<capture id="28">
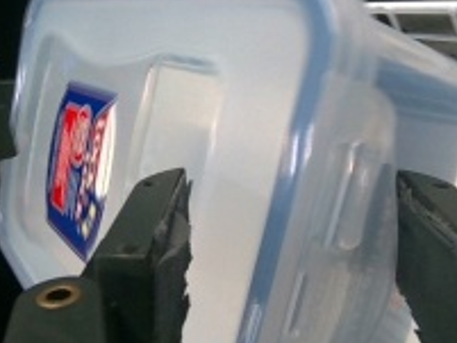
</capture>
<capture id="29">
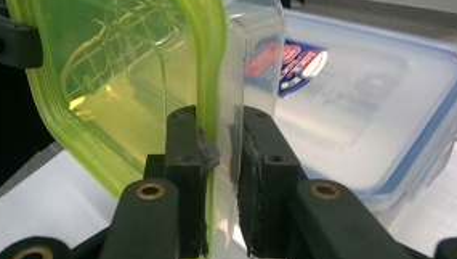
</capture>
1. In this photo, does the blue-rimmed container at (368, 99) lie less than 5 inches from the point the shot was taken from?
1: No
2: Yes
1
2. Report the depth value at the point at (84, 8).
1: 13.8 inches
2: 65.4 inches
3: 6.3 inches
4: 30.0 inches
3
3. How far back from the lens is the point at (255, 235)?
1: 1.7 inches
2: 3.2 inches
2
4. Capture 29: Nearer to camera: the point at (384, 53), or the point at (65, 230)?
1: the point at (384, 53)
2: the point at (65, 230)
1
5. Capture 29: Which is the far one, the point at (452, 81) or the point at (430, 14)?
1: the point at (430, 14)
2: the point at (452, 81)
1
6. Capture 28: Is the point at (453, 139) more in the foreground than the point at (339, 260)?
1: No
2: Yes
1
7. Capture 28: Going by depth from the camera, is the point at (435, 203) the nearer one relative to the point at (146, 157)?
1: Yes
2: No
1
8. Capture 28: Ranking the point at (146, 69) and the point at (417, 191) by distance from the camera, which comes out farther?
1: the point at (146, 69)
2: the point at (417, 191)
1
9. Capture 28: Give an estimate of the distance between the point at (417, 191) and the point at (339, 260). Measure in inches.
0.8 inches
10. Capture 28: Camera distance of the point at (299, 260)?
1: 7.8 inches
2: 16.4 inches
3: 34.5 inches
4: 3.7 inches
4
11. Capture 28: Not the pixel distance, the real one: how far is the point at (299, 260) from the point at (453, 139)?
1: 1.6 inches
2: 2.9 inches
2
